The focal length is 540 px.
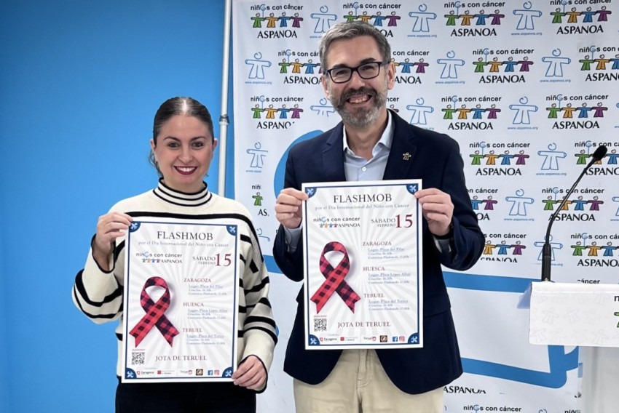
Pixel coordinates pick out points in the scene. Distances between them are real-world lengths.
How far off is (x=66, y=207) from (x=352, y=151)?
202 centimetres

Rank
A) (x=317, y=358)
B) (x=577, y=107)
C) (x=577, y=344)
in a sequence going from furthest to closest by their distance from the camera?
(x=577, y=107)
(x=317, y=358)
(x=577, y=344)

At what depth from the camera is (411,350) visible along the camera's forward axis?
1488 mm

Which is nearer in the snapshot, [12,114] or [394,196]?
[394,196]

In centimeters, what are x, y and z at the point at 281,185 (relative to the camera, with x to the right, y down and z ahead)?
(-15, -12, 289)

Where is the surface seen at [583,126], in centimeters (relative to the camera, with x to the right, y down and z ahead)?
(141, -41, 275)

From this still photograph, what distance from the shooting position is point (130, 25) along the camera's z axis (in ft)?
9.71

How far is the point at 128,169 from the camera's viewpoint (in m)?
2.99

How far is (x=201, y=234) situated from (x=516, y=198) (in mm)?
1894

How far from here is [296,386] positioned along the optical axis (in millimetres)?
1641

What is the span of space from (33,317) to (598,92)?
327cm

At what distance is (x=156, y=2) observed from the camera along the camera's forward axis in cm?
296

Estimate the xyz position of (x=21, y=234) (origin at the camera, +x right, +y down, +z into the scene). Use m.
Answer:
(-1.62, 0.16, 3.00)

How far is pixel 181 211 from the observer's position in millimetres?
1591

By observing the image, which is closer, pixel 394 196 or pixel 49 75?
pixel 394 196

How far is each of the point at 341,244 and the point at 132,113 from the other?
1.95 metres

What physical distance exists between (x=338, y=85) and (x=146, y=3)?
184 cm

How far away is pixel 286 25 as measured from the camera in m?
2.86

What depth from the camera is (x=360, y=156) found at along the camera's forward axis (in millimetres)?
1637

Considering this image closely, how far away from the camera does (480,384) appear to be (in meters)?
2.84

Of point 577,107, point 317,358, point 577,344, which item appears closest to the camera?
point 577,344

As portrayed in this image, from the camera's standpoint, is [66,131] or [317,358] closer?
[317,358]

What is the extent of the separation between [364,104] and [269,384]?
6.07 feet
